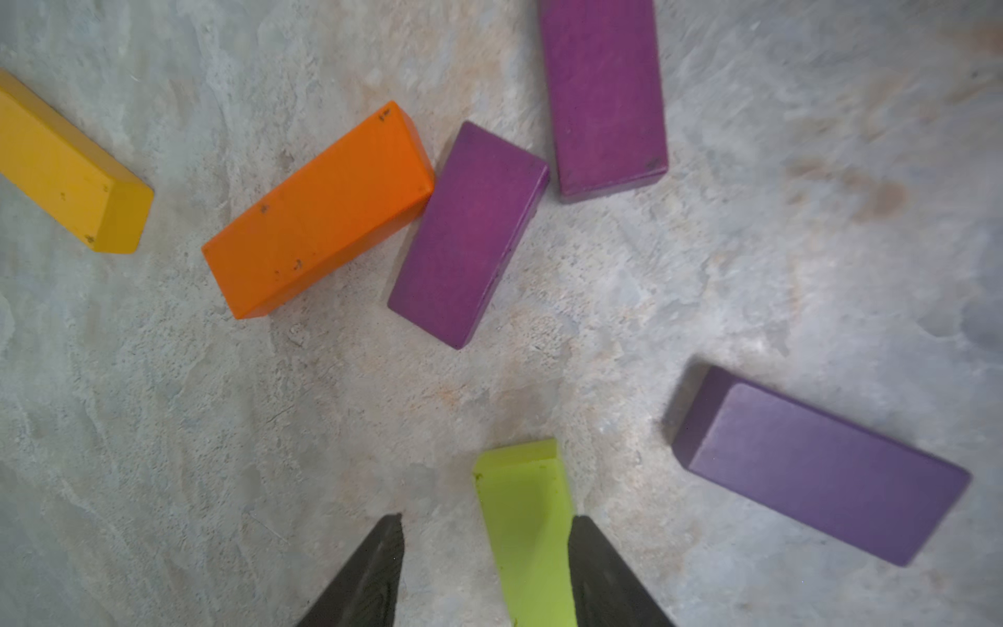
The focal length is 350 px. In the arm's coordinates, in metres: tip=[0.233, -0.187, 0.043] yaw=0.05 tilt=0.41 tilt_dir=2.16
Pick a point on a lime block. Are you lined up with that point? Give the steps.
Lime block: at (521, 488)
Going straight down, the gripper lands at: (500, 490)
Error right in the image ~ 0.007 m
Error up in the image ~ 0.001 m
Image right, in the arm's axes = (cos(yaw), sin(yaw)) = (cos(0.05), sin(0.05)) = (0.999, 0.050)
Image up, in the arm's axes = (-sin(yaw), cos(yaw)) = (-0.050, 0.999)
Move = error right * image right + error up * image up = 0.007 * (0.999, 0.050) + 0.001 * (-0.050, 0.999) = (0.007, 0.001) m
New position = tip + move = (0.233, -0.187) + (0.007, 0.001) = (0.240, -0.186) m
Length of the move = sqrt(0.007**2 + 0.001**2) = 0.007 m
Lined up (within 0.02 m)? 0.007 < 0.02, so yes
